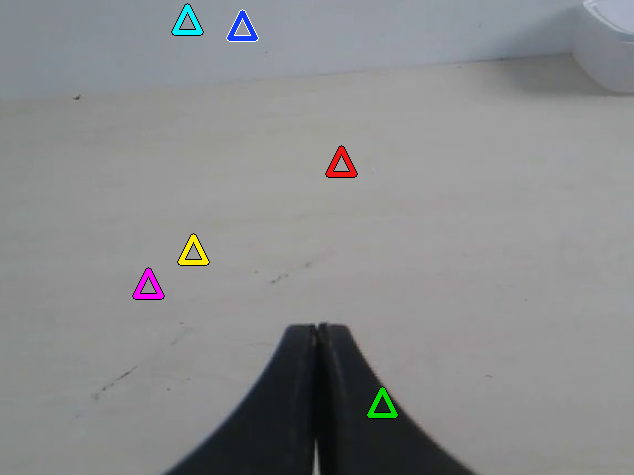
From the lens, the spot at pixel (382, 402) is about 85mm away.
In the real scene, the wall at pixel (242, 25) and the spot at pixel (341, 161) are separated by 233mm, point to point.
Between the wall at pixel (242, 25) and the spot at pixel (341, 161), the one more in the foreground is the spot at pixel (341, 161).
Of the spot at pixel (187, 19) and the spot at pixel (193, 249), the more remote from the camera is the spot at pixel (187, 19).
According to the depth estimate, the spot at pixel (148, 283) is 389mm from the camera.
